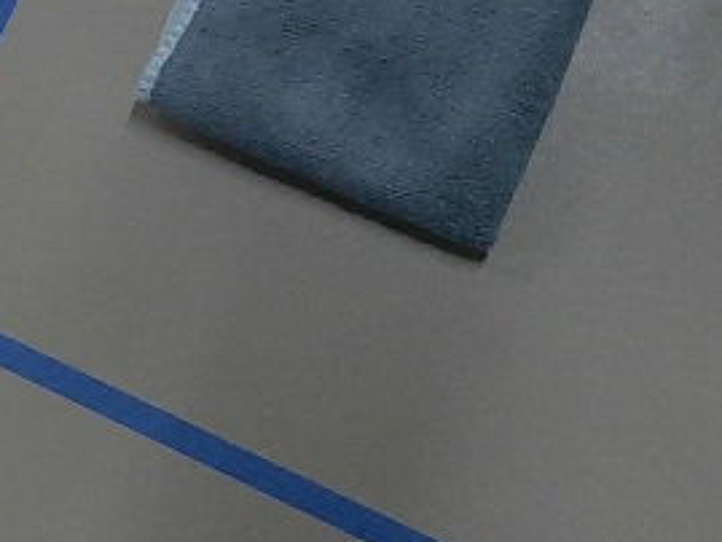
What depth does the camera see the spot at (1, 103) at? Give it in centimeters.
40.8
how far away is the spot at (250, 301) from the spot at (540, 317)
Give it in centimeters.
9.1
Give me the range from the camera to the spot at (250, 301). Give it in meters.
0.400
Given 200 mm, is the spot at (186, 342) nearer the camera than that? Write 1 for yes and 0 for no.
0
